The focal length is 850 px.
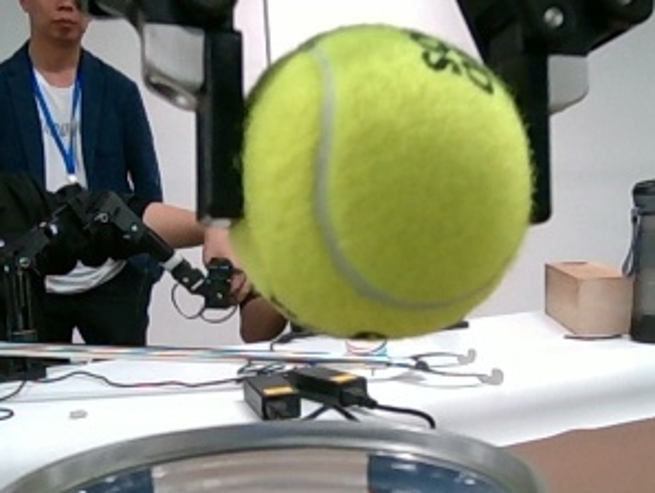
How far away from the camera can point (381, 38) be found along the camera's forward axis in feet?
0.68

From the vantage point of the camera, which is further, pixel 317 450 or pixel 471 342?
pixel 471 342

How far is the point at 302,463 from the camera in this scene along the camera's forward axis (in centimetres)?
14.4

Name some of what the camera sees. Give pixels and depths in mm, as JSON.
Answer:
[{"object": "ball", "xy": [385, 181], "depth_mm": 192}]

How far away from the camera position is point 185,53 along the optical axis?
0.21 m

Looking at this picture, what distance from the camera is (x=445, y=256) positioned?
7.73 inches

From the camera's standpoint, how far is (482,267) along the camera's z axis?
0.657 feet

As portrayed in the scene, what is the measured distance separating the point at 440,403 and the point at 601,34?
2.516 feet

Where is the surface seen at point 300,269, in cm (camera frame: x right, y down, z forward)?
(-0.6, 0.6, 19.9)

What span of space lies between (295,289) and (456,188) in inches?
1.72

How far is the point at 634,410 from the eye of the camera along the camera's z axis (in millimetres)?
899

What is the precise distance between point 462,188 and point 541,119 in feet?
0.16

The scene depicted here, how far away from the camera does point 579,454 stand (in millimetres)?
742

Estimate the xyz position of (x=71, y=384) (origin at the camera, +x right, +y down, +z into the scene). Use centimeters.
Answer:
(-34.3, 18.5, 113.6)

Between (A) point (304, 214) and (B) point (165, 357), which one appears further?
(B) point (165, 357)

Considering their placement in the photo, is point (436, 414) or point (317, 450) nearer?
point (317, 450)

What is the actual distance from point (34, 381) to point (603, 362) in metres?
0.78

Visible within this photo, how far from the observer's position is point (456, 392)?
1.00 metres
